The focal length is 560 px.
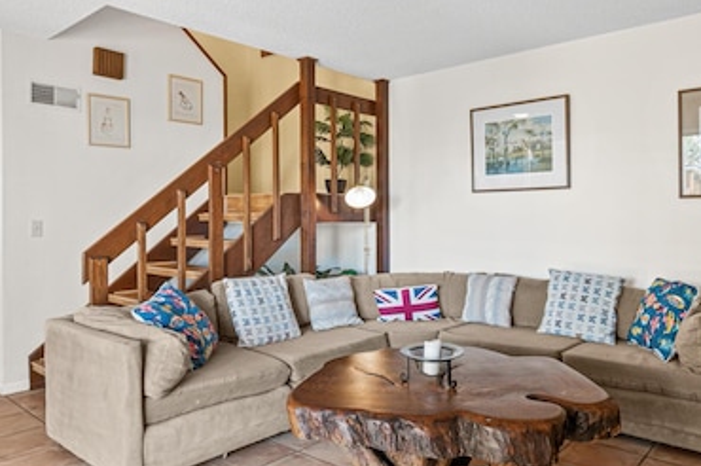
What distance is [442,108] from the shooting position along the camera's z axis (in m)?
4.67

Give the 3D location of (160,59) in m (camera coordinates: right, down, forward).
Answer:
(-1.53, -1.41, 4.69)

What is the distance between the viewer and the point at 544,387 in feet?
6.89

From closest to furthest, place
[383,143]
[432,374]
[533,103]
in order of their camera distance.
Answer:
[432,374] → [533,103] → [383,143]

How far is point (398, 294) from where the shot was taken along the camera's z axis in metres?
4.12

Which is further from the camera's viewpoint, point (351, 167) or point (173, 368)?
point (351, 167)

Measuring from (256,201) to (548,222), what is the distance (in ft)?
7.53

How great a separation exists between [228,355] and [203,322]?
0.22 meters

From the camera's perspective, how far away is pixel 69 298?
14.0ft

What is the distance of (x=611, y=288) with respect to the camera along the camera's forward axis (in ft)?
11.0

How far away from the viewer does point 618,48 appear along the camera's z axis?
142 inches

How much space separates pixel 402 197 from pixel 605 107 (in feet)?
6.20

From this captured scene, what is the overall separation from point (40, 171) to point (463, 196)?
312cm

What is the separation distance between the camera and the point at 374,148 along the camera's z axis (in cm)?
523

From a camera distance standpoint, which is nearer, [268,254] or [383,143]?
[268,254]

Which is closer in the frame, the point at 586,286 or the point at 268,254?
the point at 586,286

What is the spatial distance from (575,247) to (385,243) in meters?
1.75

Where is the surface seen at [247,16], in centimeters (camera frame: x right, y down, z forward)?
(-62, -133, 347)

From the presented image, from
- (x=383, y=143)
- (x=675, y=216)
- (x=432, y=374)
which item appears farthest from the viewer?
(x=383, y=143)

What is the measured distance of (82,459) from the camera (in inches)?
110

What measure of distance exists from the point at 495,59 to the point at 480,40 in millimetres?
472

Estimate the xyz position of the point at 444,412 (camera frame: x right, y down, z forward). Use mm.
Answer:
(327, 614, 1880)

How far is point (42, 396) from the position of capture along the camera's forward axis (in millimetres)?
3891
